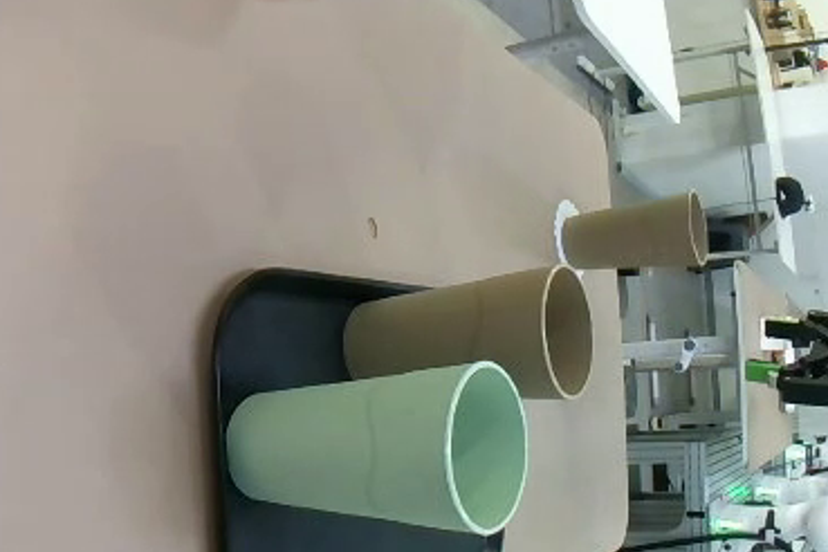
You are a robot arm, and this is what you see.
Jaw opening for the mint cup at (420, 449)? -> Approximately 7.1 centimeters
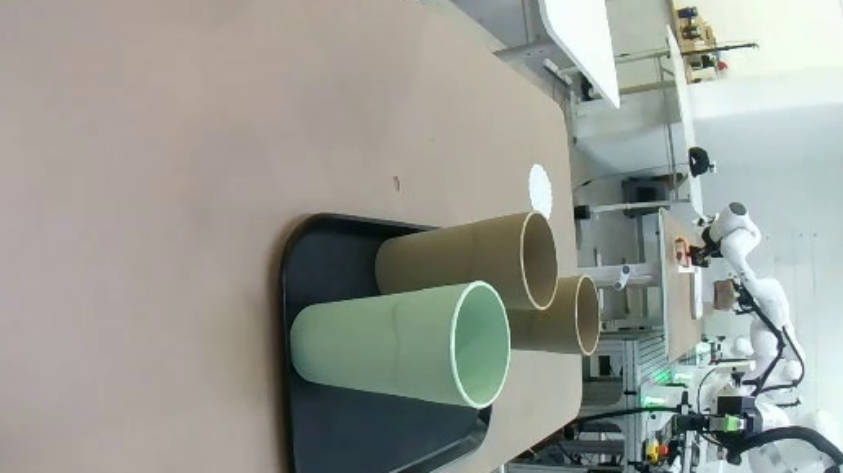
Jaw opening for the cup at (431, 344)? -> Approximately 7.1 centimeters
